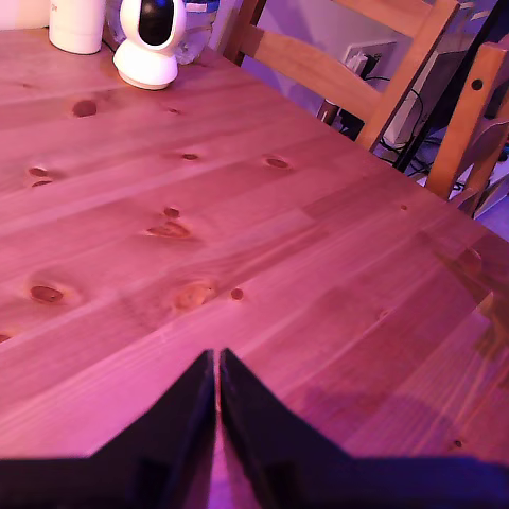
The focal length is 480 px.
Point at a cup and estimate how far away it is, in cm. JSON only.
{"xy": [76, 20], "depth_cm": 61.2}
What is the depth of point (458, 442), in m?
0.342
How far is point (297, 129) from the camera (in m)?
0.643
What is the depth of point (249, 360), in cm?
34.8
